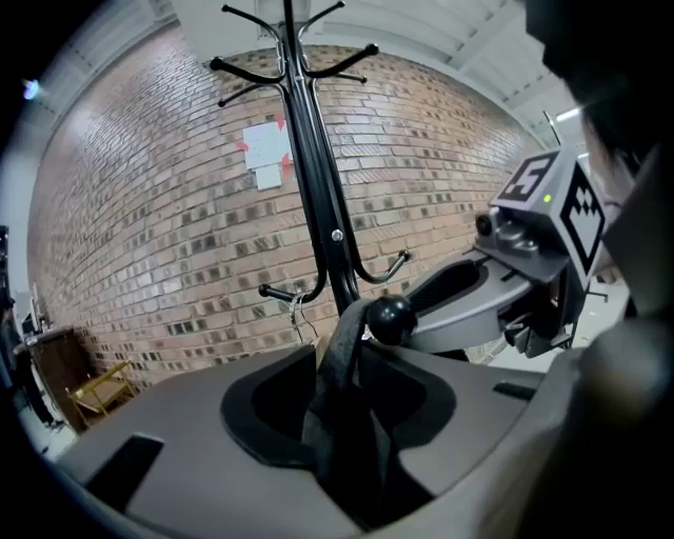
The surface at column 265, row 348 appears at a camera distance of 21 inches.
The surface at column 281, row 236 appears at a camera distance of 21 inches.
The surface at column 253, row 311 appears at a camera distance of 21 inches.
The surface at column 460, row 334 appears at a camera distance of 3 inches.
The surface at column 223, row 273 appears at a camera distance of 20 inches.
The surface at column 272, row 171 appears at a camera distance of 20 inches.
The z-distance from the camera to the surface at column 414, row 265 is 25 inches.
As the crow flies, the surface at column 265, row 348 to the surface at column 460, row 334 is 25 inches.
